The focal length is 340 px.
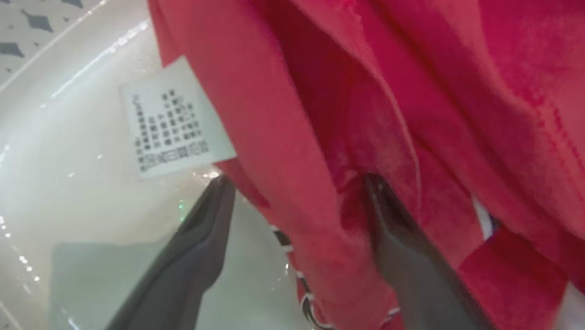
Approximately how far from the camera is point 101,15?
12.3 cm

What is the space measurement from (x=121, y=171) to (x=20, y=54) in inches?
2.08

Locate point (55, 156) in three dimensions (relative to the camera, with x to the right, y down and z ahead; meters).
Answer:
(-0.094, -0.004, 0.136)

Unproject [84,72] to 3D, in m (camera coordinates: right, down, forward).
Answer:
(-0.079, -0.035, 0.131)

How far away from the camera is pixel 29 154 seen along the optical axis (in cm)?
13.4

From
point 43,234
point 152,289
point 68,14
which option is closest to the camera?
point 152,289

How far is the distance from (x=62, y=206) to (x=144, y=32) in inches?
3.05

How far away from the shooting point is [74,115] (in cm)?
13.4

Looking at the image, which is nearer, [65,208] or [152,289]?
[152,289]

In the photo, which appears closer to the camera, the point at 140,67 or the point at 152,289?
the point at 152,289

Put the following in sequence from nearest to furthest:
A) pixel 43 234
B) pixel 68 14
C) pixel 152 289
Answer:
pixel 152 289 < pixel 68 14 < pixel 43 234

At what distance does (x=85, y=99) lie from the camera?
13.3cm

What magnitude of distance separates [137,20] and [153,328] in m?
0.112

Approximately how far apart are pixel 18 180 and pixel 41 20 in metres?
0.063

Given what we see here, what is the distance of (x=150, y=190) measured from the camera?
0.141 meters

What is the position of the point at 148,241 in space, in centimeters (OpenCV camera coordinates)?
(-6.0, 3.2, 14.5)

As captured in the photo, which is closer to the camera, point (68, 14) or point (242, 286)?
point (68, 14)

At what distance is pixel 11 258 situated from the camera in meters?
0.134

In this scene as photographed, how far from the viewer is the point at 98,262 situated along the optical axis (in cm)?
14.5

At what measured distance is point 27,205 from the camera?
137mm

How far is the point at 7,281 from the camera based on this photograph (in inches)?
5.14

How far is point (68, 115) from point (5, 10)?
0.137 feet

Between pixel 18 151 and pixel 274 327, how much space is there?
0.412 ft
